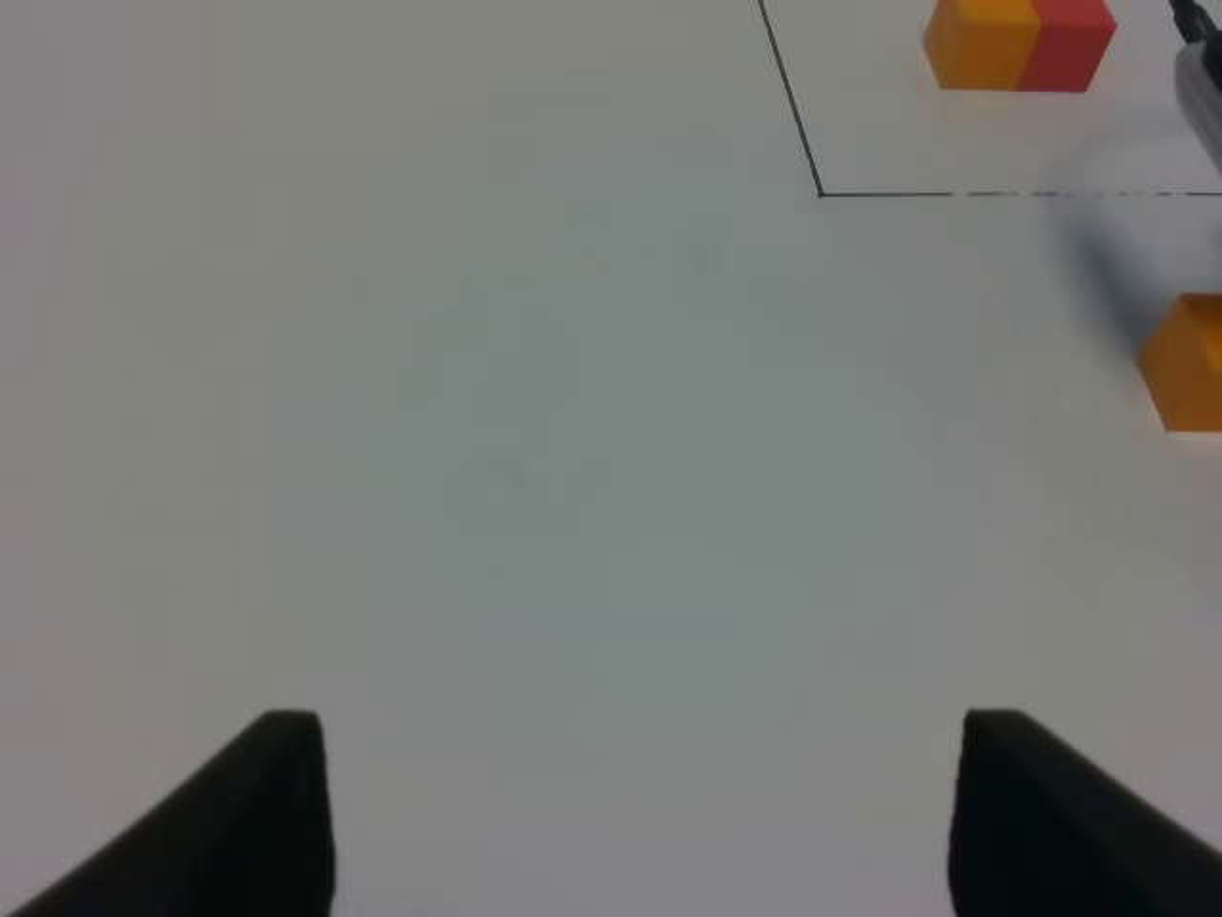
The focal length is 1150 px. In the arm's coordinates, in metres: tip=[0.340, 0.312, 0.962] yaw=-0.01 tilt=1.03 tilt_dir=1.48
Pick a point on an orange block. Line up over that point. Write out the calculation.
Orange block: at (978, 39)
Going straight down, the gripper lands: below the image
Error right in the image ≈ 0.167 m
Error up in the image ≈ 0.376 m
Image right, in the arm's axes = (cos(yaw), sin(yaw)) = (cos(-0.01), sin(-0.01)) = (1.000, -0.010)
Image up, in the arm's axes = (-sin(yaw), cos(yaw)) = (0.010, 1.000)
Move = error right × image right + error up × image up = 0.167 × (1.000, -0.010) + 0.376 × (0.010, 1.000) = (0.171, 0.374) m
Goal = tip + move = (0.340, 0.312) + (0.171, 0.374) = (0.511, 0.686) m
Distance to move = √(0.171² + 0.374²) = 0.411 m
Lined up to begin with (within 0.02 m)? 0.411 ≥ 0.02, so no
